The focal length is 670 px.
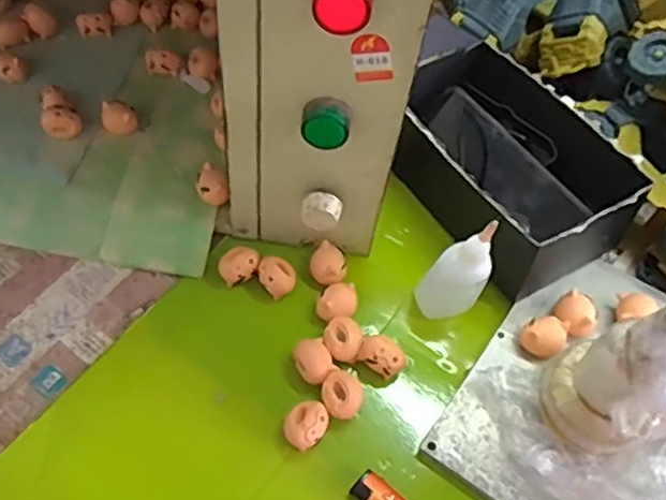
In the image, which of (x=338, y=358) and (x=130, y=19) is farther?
(x=130, y=19)

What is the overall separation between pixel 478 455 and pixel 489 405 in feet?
0.119

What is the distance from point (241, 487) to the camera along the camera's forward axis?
0.413 m

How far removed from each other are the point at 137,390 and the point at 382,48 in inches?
10.45

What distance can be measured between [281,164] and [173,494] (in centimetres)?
22.1

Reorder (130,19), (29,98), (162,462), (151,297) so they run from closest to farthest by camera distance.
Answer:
(162,462) < (151,297) < (29,98) < (130,19)

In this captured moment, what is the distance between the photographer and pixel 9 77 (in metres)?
0.565

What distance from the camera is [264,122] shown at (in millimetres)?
401

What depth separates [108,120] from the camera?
542 millimetres

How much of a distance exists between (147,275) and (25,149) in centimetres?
15.5

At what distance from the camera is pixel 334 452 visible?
1.393 ft

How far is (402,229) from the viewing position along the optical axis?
521 mm

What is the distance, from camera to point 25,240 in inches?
19.57

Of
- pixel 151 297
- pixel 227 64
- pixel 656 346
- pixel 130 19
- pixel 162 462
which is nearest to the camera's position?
pixel 656 346

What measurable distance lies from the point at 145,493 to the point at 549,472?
25.1 centimetres

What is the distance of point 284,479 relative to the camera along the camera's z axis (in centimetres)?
41.6

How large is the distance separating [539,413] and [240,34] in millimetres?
296

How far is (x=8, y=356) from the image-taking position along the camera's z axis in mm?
446

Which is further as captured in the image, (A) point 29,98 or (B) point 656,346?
(A) point 29,98

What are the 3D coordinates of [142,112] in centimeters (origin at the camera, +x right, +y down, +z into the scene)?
(-16.3, -11.7, 55.9)

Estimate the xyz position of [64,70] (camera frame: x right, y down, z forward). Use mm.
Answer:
(-242, -162, 588)

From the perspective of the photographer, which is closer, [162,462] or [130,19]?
[162,462]

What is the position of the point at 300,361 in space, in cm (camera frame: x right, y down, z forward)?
(-2.2, 7.4, 44.0)
